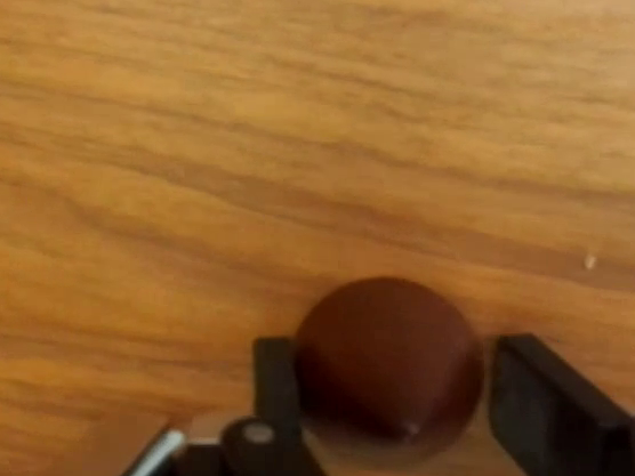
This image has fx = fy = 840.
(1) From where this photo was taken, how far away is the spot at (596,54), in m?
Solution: Maybe 0.179 m.
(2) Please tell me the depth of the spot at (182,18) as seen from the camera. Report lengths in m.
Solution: Looks like 0.182 m.
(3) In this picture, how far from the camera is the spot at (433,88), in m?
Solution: Somewhere near 0.181 m.
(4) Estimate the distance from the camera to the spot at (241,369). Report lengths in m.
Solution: 0.183 m or so.
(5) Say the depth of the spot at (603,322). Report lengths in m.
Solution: 0.181 m, roughly.
